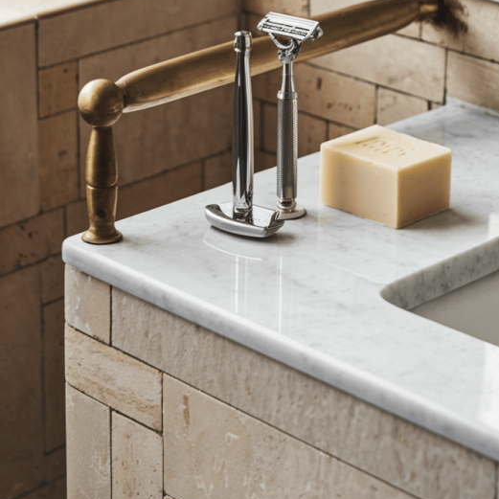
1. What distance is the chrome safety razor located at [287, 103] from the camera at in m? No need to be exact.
1.08
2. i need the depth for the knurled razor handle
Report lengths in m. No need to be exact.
1.08
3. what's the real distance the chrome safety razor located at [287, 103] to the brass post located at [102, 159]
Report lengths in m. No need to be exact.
0.11
